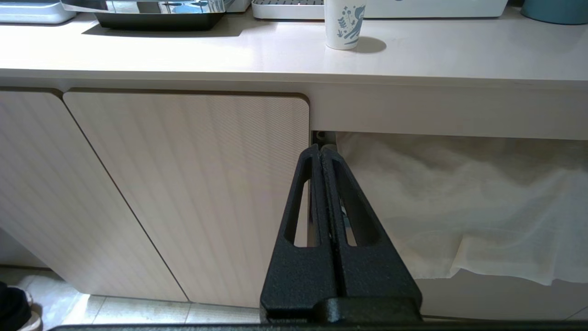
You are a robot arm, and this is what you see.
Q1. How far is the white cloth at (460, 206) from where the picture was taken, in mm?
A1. 720 mm

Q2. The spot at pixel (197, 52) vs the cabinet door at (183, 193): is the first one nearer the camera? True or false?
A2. True

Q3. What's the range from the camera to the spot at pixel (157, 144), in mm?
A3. 530 mm

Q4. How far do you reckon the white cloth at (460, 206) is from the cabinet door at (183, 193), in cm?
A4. 64.1 cm

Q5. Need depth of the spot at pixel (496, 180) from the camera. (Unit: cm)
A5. 68.0 cm

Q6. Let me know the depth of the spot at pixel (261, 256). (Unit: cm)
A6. 76.5 cm

